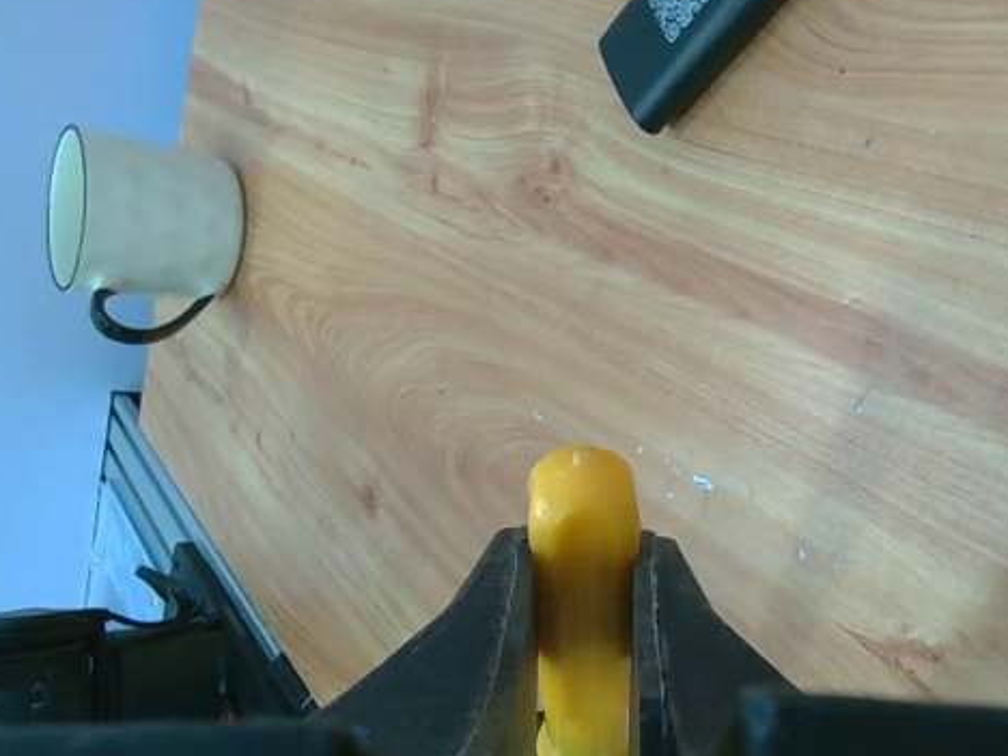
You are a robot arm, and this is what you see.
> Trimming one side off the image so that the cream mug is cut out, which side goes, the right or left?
Left.
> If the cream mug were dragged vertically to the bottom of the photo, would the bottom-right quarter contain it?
No.
